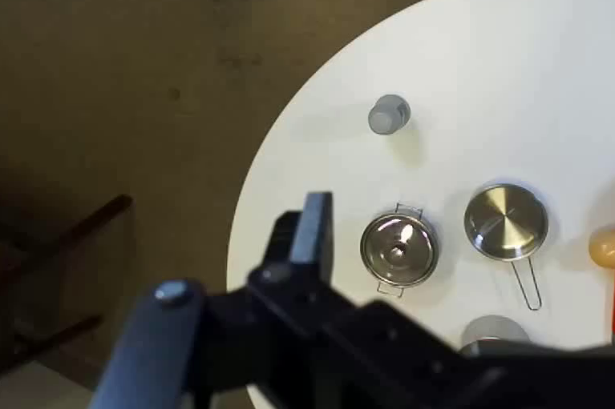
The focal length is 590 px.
- Would a 2 inches slot accommodate the lid located at [399, 239] widthwise? Return a boolean.
- false
- please estimate depth for the lid located at [399, 239]
Tell me briefly.
- It's about 29.4 inches away.
